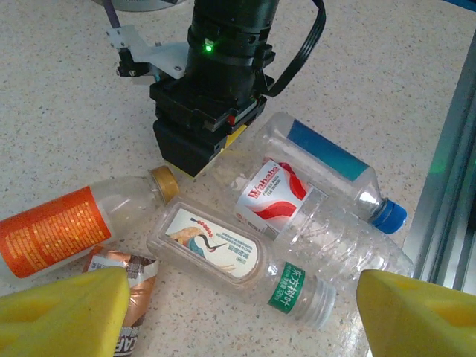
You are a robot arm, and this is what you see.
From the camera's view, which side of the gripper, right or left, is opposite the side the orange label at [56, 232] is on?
Right
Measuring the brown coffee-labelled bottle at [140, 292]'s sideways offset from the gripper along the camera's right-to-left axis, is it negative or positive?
Positive
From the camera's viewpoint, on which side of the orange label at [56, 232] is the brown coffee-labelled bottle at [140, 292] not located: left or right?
Left
